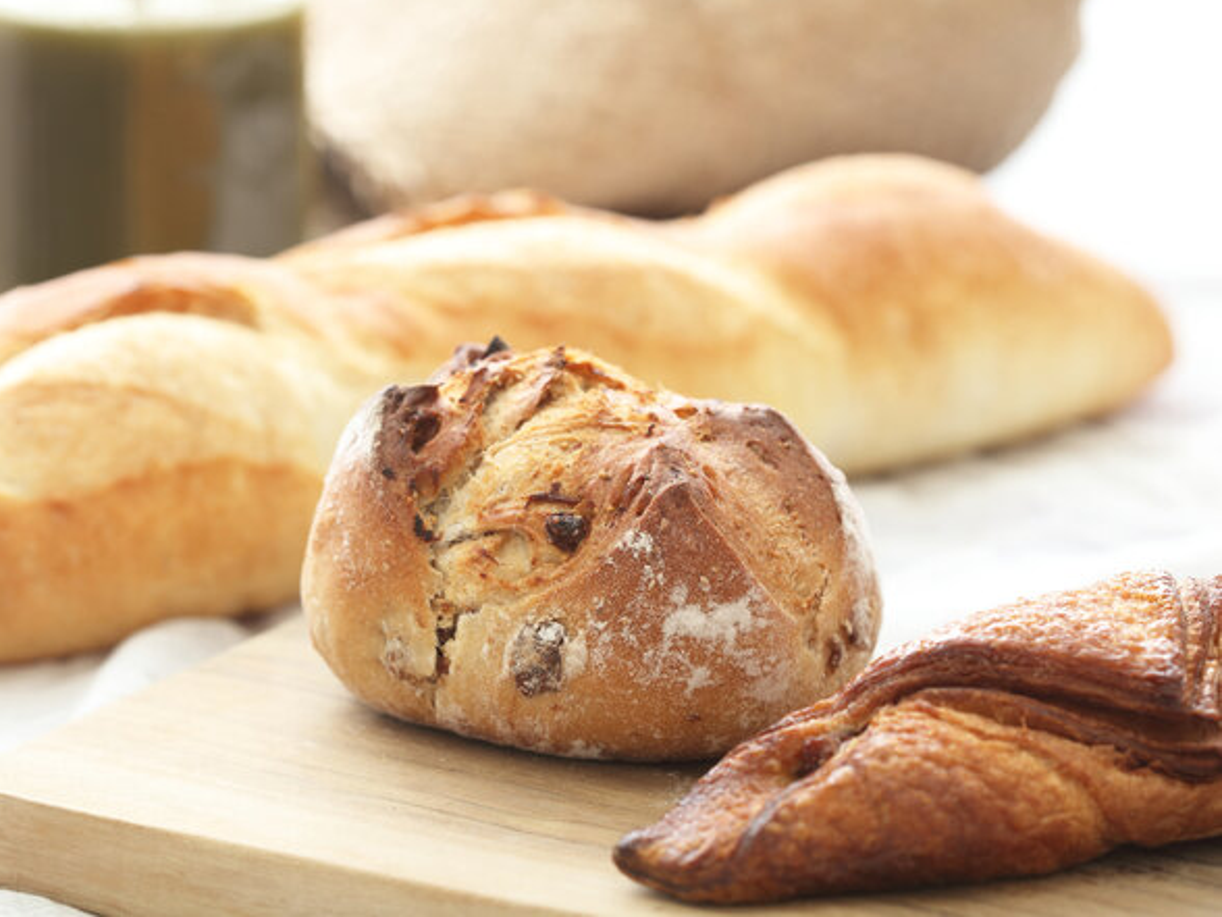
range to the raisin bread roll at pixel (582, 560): 18.9 inches
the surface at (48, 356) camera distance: 22.8 inches
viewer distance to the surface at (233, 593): 23.1 inches
